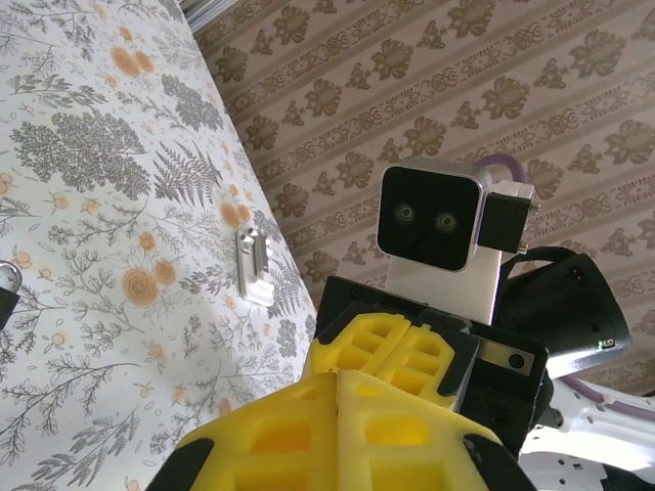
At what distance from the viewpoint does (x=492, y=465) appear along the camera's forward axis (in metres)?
0.05

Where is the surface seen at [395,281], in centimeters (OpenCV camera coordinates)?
(3.1, 1.7, 19.2)

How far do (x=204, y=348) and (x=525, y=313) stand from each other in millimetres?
346

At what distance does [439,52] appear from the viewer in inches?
25.41

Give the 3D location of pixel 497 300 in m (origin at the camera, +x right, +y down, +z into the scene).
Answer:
(0.099, 0.032, 0.235)

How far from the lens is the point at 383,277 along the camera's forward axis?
73.9cm

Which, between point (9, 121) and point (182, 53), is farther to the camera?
point (182, 53)

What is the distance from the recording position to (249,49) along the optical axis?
740 mm

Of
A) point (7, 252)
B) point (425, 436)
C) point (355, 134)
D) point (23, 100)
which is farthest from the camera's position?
point (355, 134)

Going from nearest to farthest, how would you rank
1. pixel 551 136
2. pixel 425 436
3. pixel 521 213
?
pixel 425 436
pixel 521 213
pixel 551 136

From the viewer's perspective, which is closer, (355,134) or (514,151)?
(514,151)

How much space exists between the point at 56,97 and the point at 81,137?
1.69 inches

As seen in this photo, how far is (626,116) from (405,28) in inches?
14.35

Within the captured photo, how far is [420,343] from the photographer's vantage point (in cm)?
14.5

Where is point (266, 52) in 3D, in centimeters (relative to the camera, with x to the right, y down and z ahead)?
(-11.9, -35.7, 73.1)

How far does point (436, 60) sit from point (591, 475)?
1.950 feet

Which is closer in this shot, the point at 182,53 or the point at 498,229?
the point at 498,229

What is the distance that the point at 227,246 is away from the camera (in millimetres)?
560

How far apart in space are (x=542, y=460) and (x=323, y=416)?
1.428 ft

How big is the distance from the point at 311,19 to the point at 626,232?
62.8 cm

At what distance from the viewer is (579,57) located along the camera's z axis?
0.59 m

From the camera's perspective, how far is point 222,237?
1.825 ft

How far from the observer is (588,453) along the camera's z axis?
0.31m
